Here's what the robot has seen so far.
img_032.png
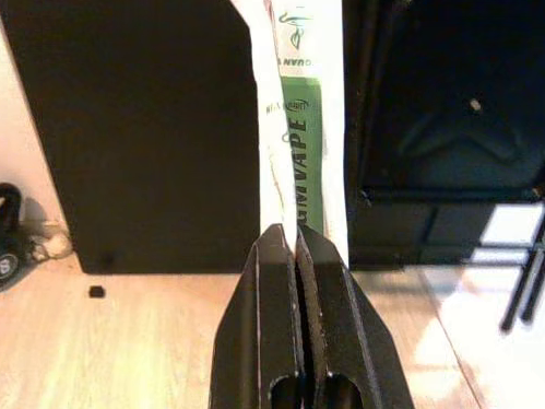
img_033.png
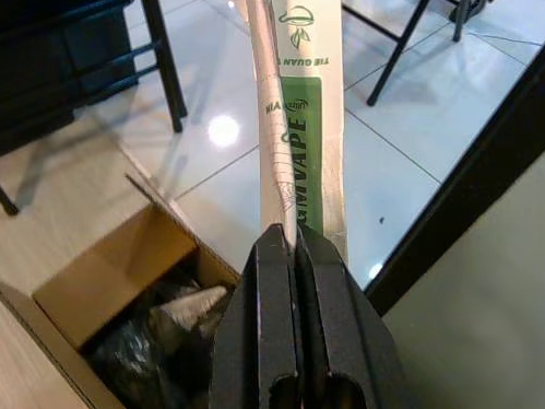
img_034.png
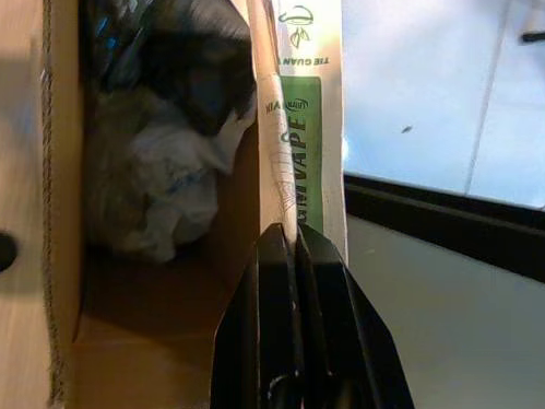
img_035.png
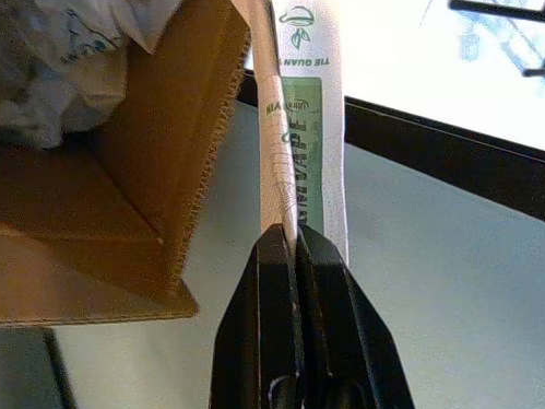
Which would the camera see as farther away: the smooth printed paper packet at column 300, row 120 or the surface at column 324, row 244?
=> That would be the smooth printed paper packet at column 300, row 120.
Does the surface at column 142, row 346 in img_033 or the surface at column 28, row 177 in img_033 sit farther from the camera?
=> the surface at column 28, row 177 in img_033
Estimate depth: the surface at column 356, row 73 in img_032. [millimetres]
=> Depth: 665mm.
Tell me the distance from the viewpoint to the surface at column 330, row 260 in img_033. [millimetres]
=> The camera is 84mm from the surface at column 330, row 260 in img_033.
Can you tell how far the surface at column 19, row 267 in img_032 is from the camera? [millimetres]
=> I'd estimate 1023mm.
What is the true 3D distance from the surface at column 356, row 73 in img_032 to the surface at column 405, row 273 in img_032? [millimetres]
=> About 536mm apart.
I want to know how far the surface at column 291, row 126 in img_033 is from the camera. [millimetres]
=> Estimated at 136mm.
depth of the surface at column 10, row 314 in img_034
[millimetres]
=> Approximately 616mm.
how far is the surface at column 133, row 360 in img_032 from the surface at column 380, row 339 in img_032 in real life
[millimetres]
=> Somewhere around 894mm.
